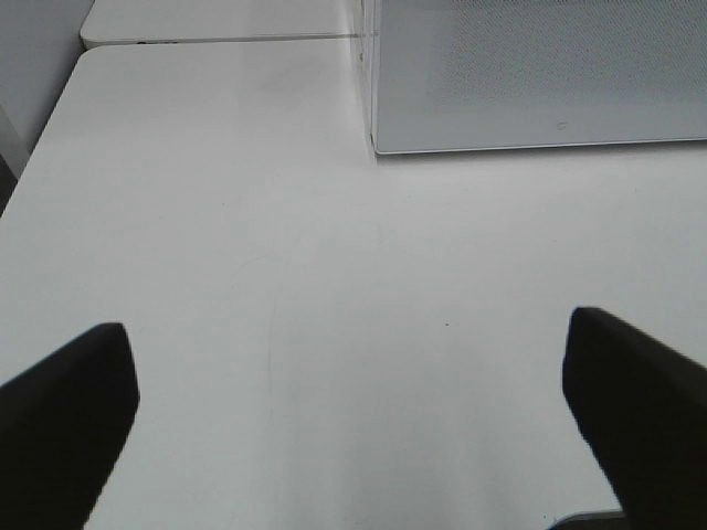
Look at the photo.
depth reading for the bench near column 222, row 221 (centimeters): 49.8
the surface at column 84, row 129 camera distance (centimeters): 59.5
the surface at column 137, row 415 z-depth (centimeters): 37.5
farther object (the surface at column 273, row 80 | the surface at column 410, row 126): surface at column 273, row 80
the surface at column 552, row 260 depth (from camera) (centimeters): 45.8
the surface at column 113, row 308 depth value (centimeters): 43.6
